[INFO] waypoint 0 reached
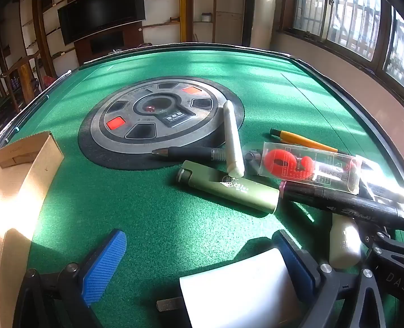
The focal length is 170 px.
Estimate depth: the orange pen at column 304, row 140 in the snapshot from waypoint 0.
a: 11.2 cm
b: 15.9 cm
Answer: b: 15.9 cm
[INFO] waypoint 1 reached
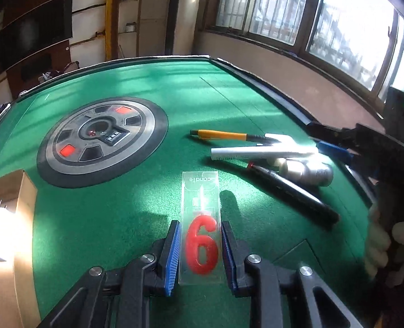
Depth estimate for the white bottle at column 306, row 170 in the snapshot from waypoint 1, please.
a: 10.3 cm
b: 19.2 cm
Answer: b: 19.2 cm
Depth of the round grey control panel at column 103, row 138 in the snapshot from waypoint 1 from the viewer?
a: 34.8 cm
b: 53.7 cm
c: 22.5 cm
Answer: c: 22.5 cm
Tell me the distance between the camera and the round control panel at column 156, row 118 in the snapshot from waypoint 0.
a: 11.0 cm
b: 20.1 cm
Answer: b: 20.1 cm
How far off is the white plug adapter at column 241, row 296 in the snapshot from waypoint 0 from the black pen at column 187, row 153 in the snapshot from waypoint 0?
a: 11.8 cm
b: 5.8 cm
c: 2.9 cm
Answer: a: 11.8 cm
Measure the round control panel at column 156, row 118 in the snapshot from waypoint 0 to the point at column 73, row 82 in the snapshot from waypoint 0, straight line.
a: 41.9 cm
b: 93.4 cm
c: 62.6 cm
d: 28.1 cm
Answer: a: 41.9 cm
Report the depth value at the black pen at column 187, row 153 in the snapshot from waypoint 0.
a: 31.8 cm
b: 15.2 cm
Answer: b: 15.2 cm
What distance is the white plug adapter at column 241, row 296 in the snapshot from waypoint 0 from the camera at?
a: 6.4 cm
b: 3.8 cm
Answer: a: 6.4 cm
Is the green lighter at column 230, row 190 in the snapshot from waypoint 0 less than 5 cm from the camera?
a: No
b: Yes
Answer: a: No
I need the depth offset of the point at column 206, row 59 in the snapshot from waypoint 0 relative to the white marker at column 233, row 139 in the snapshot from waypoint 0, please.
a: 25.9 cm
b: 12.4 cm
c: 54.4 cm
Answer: a: 25.9 cm
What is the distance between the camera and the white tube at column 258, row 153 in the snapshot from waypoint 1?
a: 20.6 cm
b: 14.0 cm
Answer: a: 20.6 cm
